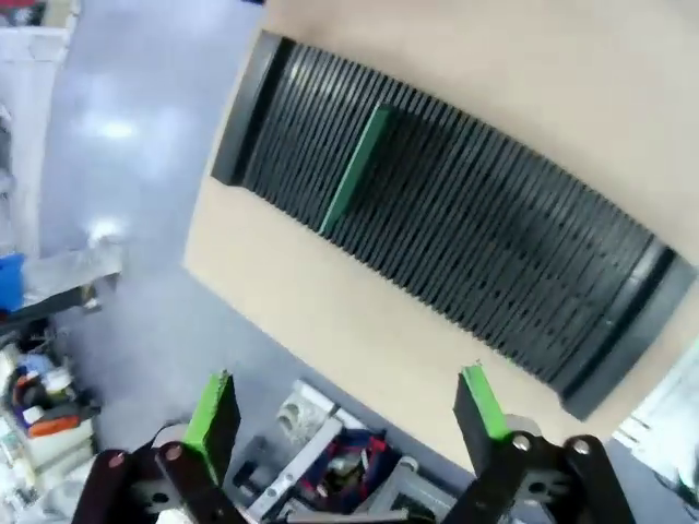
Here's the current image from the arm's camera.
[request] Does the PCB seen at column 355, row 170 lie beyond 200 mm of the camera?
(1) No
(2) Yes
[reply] 2
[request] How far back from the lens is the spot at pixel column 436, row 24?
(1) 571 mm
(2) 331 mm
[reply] 2
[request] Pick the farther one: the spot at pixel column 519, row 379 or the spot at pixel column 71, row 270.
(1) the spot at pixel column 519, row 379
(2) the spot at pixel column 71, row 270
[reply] 2
